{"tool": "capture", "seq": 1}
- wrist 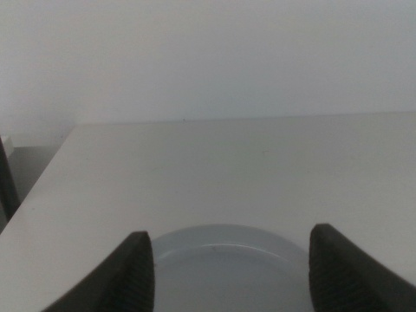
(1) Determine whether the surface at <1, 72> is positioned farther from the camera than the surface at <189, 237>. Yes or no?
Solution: yes
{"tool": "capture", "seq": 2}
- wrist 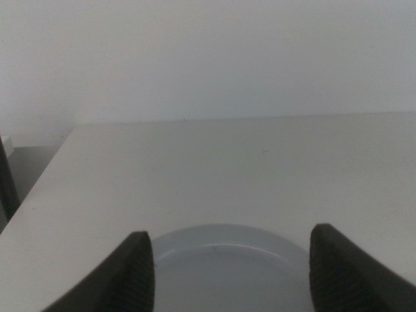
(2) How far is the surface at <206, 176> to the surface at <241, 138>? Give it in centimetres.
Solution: 11.7
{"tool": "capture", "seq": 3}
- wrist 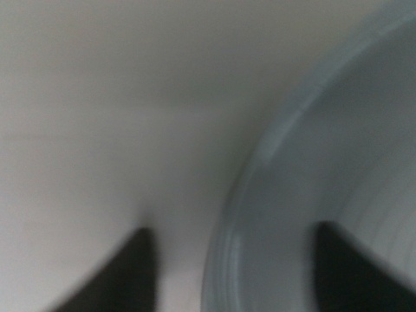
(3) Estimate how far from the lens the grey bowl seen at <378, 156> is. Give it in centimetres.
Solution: 11.5
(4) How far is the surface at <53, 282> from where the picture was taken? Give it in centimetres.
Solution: 11.6
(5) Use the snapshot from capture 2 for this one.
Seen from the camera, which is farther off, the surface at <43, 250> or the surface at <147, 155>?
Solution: surface at <147, 155>
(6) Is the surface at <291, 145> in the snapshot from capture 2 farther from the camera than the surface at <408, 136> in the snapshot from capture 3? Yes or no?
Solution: yes
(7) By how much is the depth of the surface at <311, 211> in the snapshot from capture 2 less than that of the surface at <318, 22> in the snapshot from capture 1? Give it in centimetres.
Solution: 15.4
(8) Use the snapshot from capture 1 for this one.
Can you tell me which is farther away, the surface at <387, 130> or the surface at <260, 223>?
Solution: surface at <387, 130>
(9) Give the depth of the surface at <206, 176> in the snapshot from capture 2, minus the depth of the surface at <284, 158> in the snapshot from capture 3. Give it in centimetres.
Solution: 37.5
